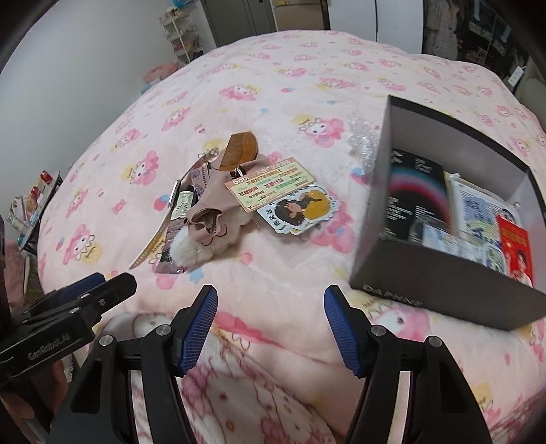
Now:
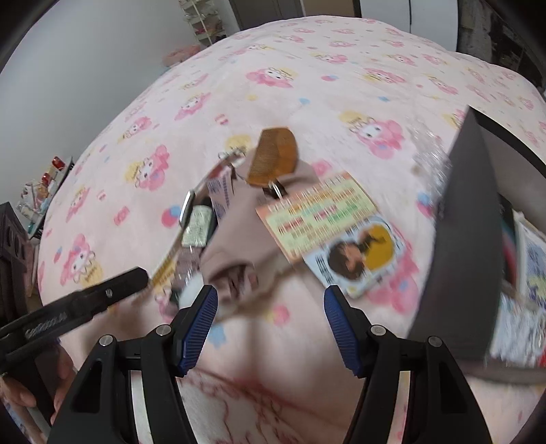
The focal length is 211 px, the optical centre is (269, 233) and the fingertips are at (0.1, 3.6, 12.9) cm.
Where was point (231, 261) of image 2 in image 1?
[206, 208]
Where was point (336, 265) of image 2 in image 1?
[282, 215]
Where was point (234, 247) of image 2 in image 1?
[209, 203]
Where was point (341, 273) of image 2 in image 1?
[286, 220]
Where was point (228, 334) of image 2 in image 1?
[206, 274]
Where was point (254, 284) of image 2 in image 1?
[224, 231]
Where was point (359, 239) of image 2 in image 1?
[300, 198]
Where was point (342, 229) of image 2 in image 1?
[286, 193]
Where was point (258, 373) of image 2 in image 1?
[230, 304]
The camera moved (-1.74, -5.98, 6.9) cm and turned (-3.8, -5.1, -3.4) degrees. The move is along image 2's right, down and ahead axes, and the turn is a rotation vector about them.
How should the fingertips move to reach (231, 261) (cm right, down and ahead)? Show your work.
Same point in image 1: (206, 208)
Lens distortion: small
Without the rotation = (206, 208) rotated by (3.8, 5.1, 3.4) degrees = (227, 191)
Shift in y = 191 - 261 = -70 px
Pixels from centre = 191 - 233 = -42 px
Depth = (focal length · move down - pixels from centre · move ahead) / shift = (211 · (-5.98) - (-42) · 6.9) / (-70) = (-1261.78 - (-289.8)) / (-70) = -971.98 / (-70) = 13.9 cm
Right of the camera = (x - centre x) · depth / focal length = (231 - 269) · 13.9 / 211 = -2.5 cm
Down from the camera = (y - centre y) · depth / focal length = (261 - 233) · 13.9 / 211 = 1.8 cm
From the fingertips = (right, down, depth) - fingertips = (-2.5, 1.8, 13.9) - (0.1, 3.6, 12.9) = (-2.6, -1.8, 1.0) cm
Between the fingers? maybe
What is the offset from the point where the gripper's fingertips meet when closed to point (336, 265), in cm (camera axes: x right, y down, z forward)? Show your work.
Same point in image 1: (282, 215)
Lens distortion: small
Without the rotation = (282, 215) rotated by (3.8, 5.1, 3.4) degrees = (303, 202)
Shift in y = 202 - 265 = -63 px
Pixels from centre = 202 - 233 = -31 px
Depth = (focal length · move down - pixels from centre · move ahead) / shift = (211 · (-5.98) - (-31) · 6.9) / (-63) = (-1261.78 - (-213.9)) / (-63) = -1047.88 / (-63) = 16.6 cm
Right of the camera ≈ 5.5 cm
Down from the camera ≈ 2.6 cm
From the fingertips = (right, down, depth) - fingertips = (5.5, 2.6, 16.6) - (0.1, 3.6, 12.9) = (5.4, -1.0, 3.7) cm
Between the fingers? no
